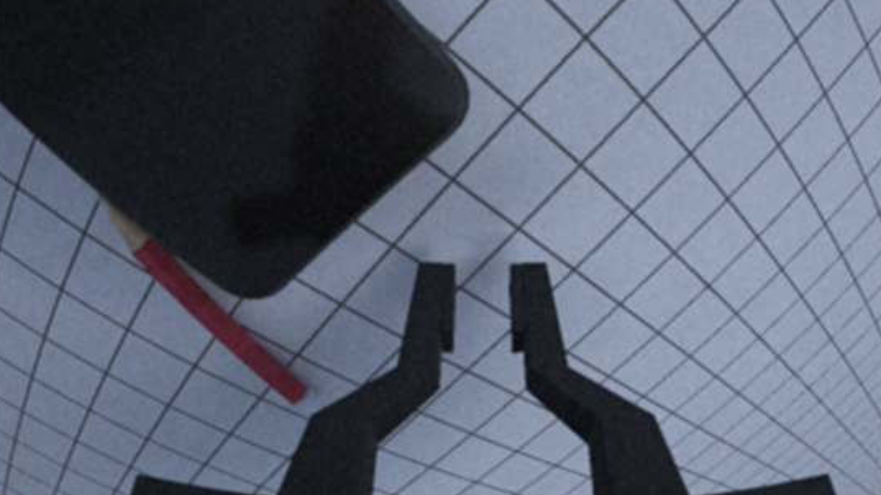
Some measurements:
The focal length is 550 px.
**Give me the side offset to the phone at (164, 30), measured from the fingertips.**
Left 59 millimeters.

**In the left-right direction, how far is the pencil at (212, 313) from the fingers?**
Left 66 millimeters.

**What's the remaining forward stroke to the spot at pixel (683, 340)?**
Around 18 millimeters.

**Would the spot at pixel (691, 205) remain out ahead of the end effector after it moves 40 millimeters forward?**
Nope.

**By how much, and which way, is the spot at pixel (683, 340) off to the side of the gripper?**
Right 66 millimeters.

